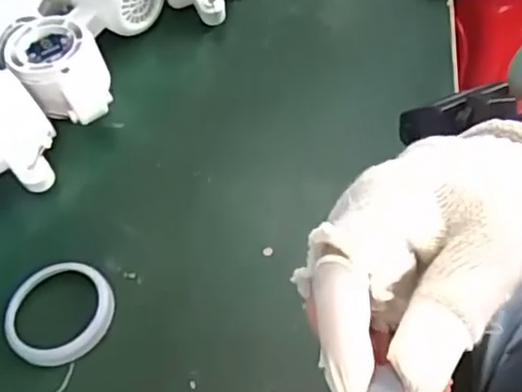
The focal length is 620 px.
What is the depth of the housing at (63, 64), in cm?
44.3
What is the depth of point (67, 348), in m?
0.36
